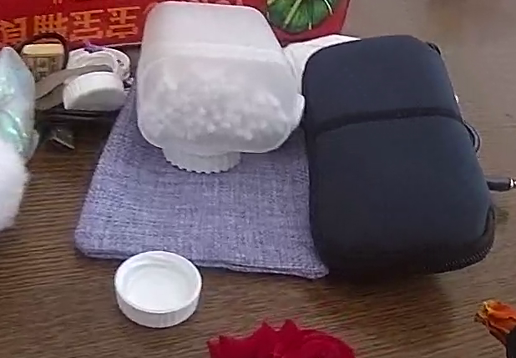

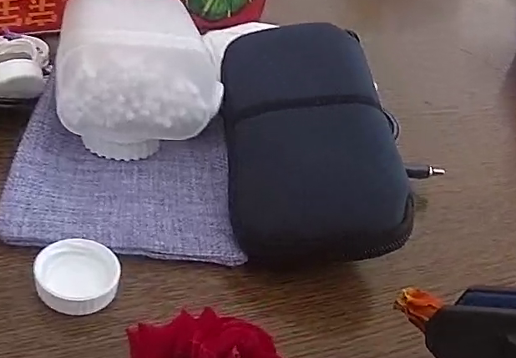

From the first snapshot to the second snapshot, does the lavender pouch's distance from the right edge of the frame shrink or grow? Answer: grow
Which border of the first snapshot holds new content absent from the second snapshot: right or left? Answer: left
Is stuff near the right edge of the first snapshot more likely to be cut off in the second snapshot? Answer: no
